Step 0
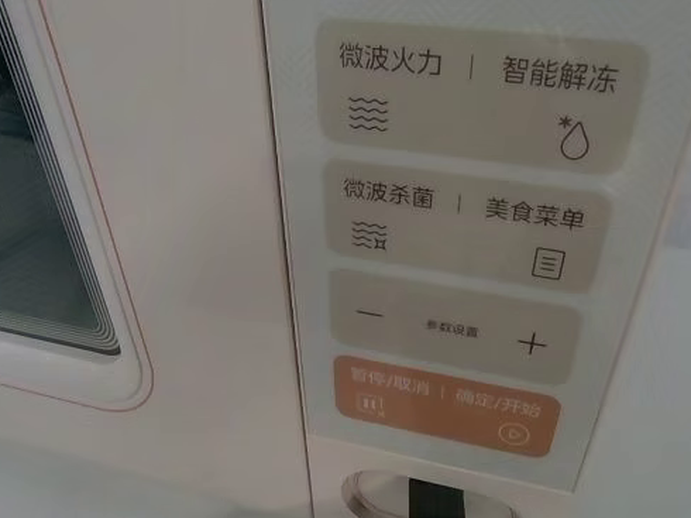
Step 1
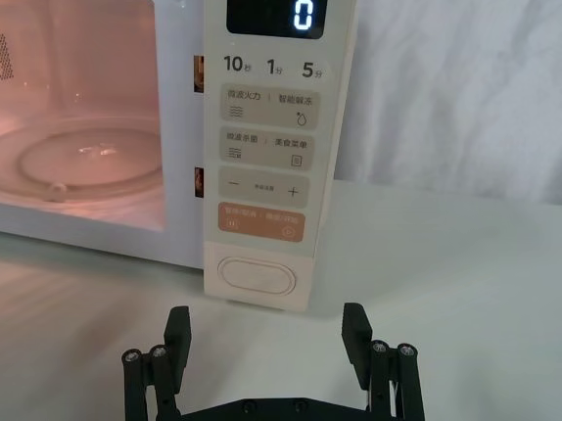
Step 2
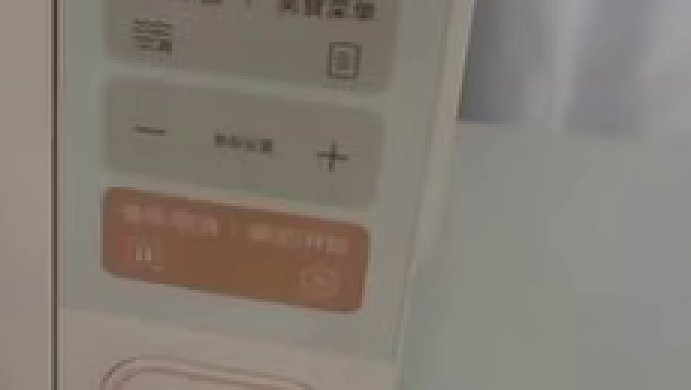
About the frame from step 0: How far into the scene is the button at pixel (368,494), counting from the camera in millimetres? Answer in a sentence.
The button at pixel (368,494) has a depth from the camera of 177mm.
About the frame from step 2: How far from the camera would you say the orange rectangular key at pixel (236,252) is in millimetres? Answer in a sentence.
The estimated depth of the orange rectangular key at pixel (236,252) from the camera is 260mm.
